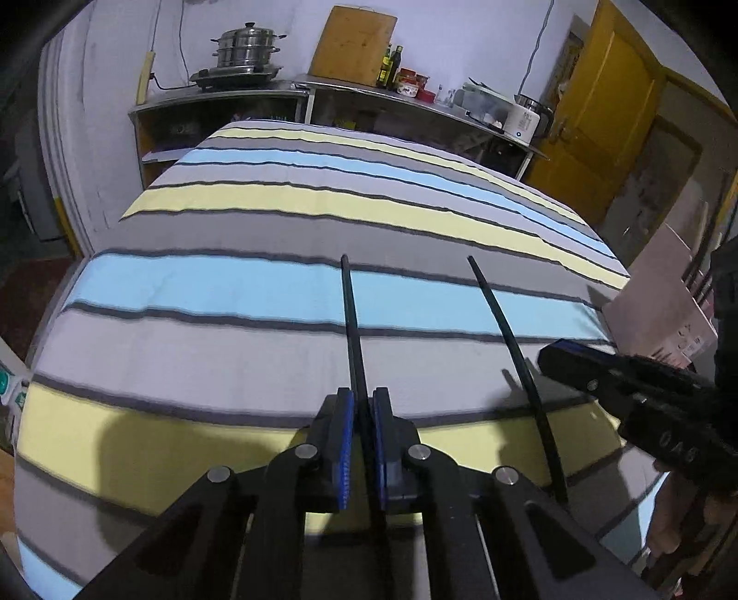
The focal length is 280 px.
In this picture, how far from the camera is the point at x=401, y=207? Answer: about 24.8 centimeters
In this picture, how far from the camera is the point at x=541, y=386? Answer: about 15.8 centimeters
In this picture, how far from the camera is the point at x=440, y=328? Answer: about 16.8 centimeters
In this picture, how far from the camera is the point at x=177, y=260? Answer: about 15.1 centimeters
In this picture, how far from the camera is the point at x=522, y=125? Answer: about 88.2 centimeters
